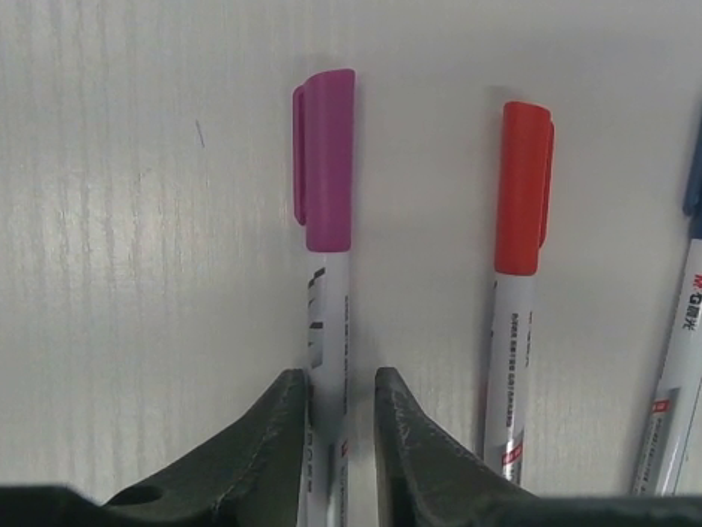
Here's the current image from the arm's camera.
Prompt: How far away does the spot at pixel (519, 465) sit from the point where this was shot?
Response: 15.2 centimetres

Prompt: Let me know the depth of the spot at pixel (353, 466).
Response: 15.5 centimetres

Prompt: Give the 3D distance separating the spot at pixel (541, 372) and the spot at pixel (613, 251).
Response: 3.8 centimetres

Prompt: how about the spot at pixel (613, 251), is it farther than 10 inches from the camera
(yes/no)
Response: no

